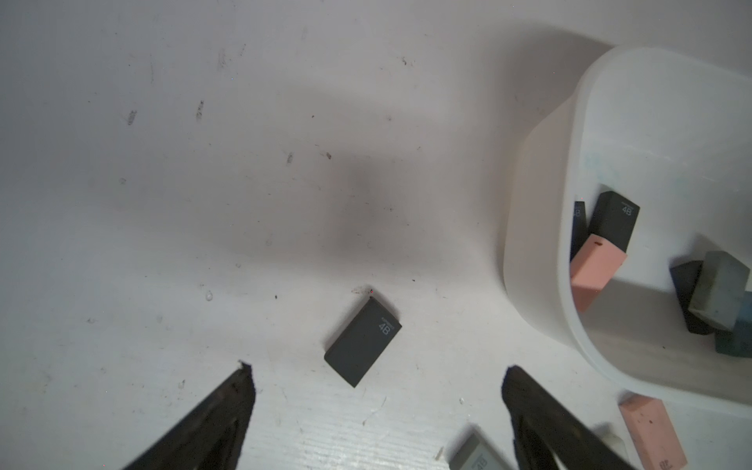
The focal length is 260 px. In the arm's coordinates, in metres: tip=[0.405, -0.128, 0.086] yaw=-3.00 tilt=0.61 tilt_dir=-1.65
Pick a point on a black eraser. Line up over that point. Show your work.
Black eraser: at (362, 342)
Spot straight below the gripper: (359, 333)
Error right in the picture ~ 0.002 m
Error up in the picture ~ -0.005 m
Picture right, in the arm's axes = (cos(yaw), sin(yaw)) = (cos(-3.00), sin(-3.00)) = (-0.990, -0.141)
Picture up, in the arm's axes = (-sin(yaw), cos(yaw)) = (0.141, -0.990)
Move = error right * picture right + error up * picture up = 0.002 * (-0.990, -0.141) + (-0.005) * (0.141, -0.990) = (-0.003, 0.005) m
Target = tip + move = (0.405, -0.128) + (-0.003, 0.005) = (0.402, -0.123) m
Distance to move = sqrt((-0.003)**2 + 0.005**2) = 0.006 m
Lined up before moving (within 0.02 m)? 0.006 < 0.02, so yes
